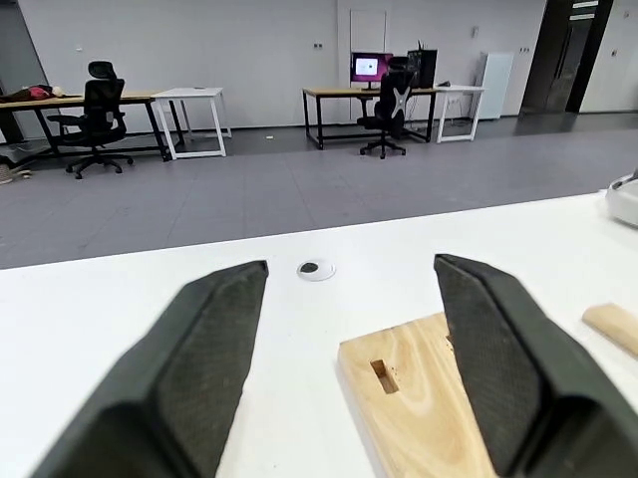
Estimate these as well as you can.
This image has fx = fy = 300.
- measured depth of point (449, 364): 27.2 centimetres
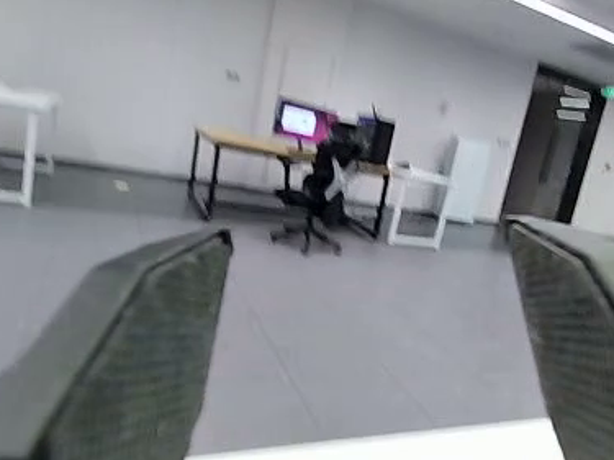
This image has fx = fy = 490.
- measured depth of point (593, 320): 6.5 centimetres
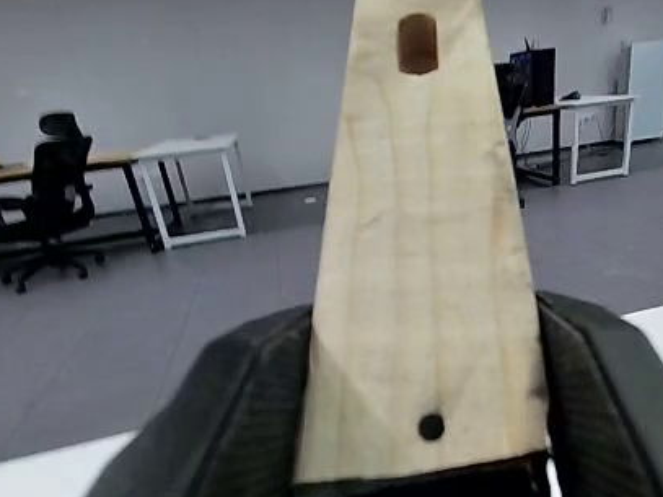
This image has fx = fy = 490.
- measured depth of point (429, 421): 7.6 centimetres
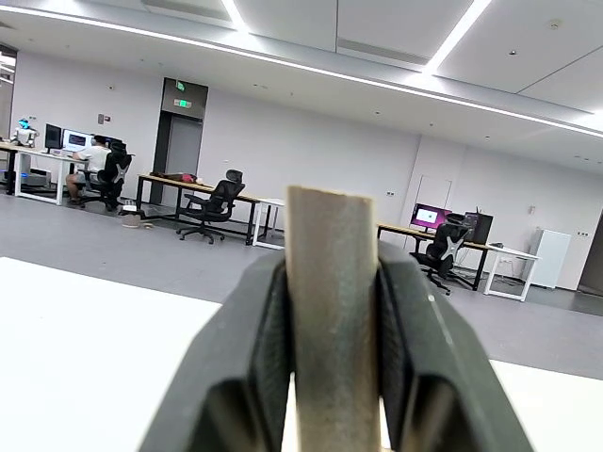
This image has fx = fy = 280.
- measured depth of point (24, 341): 31.5 centimetres
